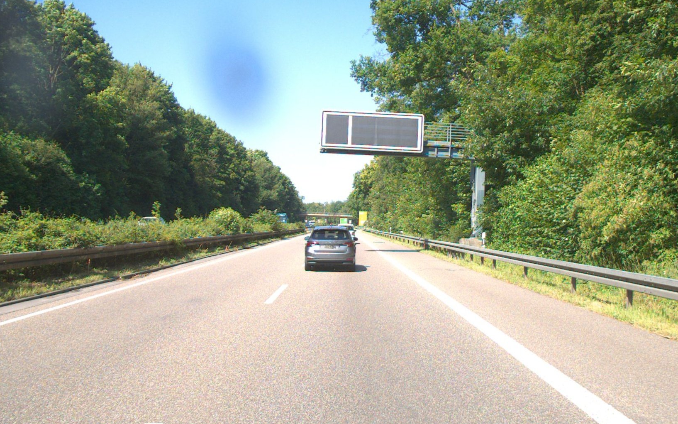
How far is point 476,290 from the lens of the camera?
15691 millimetres

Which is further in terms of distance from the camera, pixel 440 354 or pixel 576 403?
pixel 440 354

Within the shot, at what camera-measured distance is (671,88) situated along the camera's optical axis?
43.9 ft

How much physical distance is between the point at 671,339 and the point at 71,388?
24.7 feet

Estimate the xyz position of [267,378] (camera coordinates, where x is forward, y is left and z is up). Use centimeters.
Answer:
(660, 70, -156)

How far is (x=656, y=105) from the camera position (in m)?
15.7

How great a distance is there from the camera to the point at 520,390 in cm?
624

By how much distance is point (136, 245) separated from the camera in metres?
21.4

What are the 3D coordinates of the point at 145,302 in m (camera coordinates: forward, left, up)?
(12.87, 3.69, -1.63)

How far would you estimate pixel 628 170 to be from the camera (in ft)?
54.8

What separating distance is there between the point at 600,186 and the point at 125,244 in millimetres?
13751

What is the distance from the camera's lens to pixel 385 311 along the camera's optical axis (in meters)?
11.7

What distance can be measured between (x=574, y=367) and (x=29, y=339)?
6.68m

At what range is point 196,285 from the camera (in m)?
16.5

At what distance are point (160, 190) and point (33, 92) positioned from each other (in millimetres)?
16540

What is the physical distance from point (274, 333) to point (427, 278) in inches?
421

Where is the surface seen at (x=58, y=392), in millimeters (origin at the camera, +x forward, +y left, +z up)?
(6068, 2512, -1542)

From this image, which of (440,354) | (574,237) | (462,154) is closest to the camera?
(440,354)

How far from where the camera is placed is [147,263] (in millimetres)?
22634

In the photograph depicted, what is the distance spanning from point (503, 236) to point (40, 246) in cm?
1980

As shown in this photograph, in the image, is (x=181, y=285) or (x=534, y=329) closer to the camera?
(x=534, y=329)

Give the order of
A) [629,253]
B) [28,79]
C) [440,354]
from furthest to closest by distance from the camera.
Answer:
[28,79]
[629,253]
[440,354]

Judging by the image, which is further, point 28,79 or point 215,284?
point 28,79
